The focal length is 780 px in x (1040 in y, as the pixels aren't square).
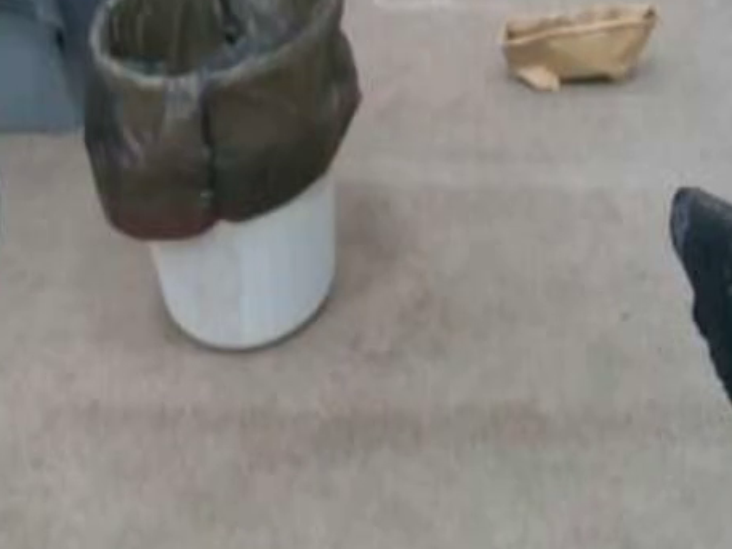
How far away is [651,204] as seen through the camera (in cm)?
94.8

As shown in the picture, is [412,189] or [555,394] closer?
[555,394]

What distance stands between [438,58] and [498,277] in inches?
16.83

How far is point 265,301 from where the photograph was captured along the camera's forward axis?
0.790 meters

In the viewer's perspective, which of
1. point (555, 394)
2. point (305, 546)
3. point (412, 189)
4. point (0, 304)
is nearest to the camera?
point (305, 546)

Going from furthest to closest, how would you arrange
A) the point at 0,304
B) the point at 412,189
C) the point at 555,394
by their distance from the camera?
the point at 412,189
the point at 0,304
the point at 555,394

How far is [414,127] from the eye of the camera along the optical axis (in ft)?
3.580

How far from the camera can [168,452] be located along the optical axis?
726 millimetres

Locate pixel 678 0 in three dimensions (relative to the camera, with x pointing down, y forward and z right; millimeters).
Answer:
(-322, 1293, 478)

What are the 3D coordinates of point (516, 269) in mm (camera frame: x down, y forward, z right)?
(-5, 886, 158)

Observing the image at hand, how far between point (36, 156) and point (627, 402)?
820 mm

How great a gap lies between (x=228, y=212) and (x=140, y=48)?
200mm

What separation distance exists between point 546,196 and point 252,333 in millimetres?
388

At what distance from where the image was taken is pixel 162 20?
32.66 inches

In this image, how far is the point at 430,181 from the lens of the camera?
3.283 feet

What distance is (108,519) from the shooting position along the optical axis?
0.677 meters

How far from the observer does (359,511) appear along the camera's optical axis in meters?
0.682

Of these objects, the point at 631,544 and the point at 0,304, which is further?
the point at 0,304

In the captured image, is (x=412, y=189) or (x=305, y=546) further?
(x=412, y=189)

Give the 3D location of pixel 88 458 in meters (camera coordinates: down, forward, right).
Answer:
(0.132, 0.721, -0.263)

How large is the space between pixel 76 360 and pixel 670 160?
2.359 ft

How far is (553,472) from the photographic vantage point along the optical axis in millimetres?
706

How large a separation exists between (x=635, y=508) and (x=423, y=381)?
19.8 cm
